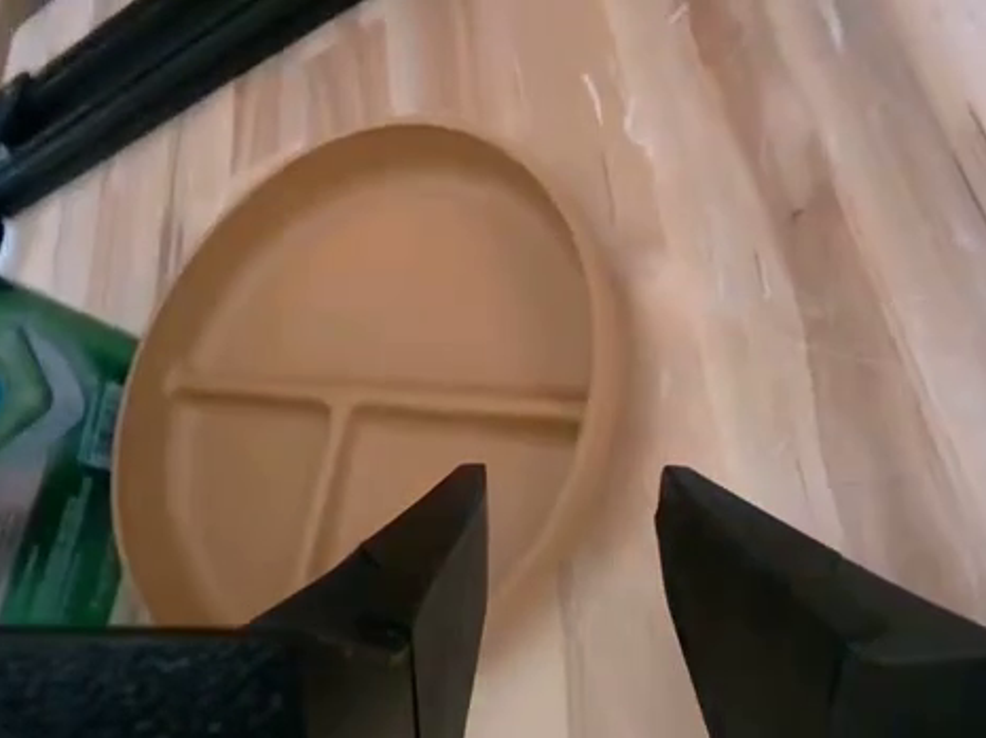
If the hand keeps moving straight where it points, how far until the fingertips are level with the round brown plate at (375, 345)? 10 centimeters ahead.
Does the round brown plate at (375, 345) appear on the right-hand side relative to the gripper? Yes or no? no
